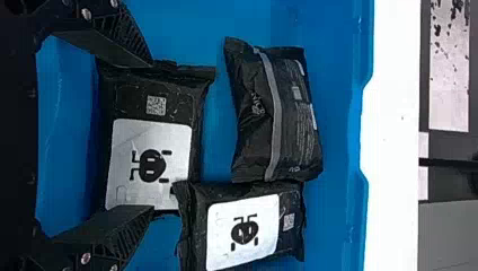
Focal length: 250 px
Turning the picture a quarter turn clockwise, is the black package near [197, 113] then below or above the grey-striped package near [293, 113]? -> Above.
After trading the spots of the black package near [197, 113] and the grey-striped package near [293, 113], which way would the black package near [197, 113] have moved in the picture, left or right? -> Right.
